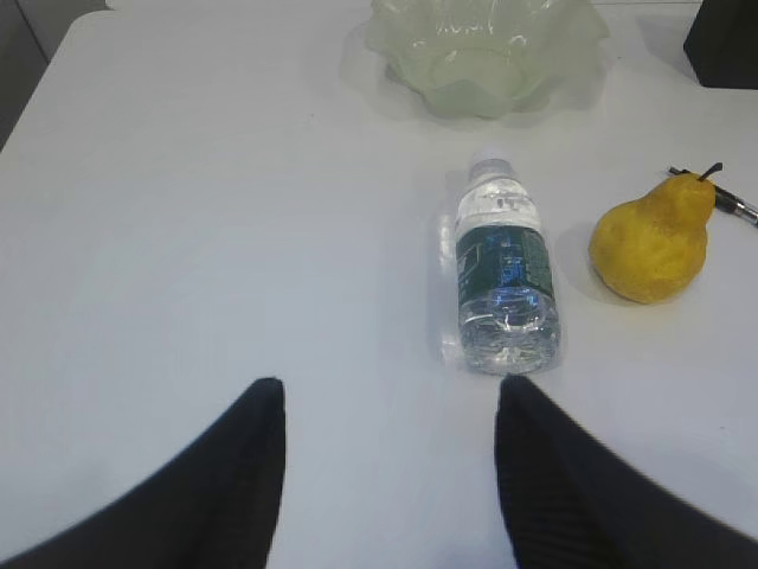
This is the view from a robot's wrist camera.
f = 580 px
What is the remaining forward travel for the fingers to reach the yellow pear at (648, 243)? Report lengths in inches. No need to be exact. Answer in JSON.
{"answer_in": 10}
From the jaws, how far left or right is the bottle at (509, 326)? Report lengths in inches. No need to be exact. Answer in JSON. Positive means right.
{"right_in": 3}
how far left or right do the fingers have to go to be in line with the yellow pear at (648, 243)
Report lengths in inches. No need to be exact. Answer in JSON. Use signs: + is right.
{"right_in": 7}
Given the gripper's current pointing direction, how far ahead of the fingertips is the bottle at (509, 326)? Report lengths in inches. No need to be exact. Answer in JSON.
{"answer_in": 8}
